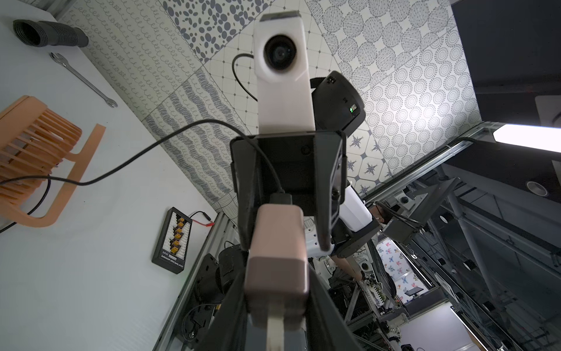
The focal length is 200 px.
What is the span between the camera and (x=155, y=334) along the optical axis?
33.7 centimetres

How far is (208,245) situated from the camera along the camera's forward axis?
1.899 ft

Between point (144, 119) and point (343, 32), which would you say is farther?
point (144, 119)

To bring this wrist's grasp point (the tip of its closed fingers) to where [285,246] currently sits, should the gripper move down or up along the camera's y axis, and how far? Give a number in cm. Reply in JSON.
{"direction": "up", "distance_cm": 1.8}

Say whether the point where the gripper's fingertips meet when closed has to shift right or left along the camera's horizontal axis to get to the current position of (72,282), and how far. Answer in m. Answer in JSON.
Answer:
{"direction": "left", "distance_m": 0.294}

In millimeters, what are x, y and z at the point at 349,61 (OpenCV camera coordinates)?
(217, -309, 593)

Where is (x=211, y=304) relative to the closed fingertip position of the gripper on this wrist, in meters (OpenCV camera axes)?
(-0.144, 0.227, 0.341)

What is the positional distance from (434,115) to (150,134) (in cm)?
92.3

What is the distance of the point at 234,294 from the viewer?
0.256 feet

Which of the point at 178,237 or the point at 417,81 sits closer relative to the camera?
the point at 178,237

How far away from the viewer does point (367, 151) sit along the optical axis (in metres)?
0.687

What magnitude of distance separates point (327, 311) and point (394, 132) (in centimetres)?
72.6

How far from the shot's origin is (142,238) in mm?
413

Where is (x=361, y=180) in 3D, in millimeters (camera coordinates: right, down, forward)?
(312, 33, 723)

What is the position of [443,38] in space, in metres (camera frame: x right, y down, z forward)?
(0.487, -0.362, 0.574)

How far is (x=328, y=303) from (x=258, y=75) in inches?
5.30

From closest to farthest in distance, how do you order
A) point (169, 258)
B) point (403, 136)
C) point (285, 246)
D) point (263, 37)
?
point (285, 246)
point (263, 37)
point (169, 258)
point (403, 136)

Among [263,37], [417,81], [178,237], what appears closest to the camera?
[263,37]

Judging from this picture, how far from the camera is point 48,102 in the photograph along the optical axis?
0.398 metres

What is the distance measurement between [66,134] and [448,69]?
90.8 cm

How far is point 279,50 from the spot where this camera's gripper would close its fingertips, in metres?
0.133

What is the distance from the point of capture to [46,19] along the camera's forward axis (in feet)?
1.703

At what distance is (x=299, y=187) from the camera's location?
169mm

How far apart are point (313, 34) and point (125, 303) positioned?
0.726 m

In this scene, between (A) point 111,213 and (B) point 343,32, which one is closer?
(A) point 111,213

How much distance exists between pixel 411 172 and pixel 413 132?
0.132m

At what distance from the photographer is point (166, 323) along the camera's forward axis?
0.364m
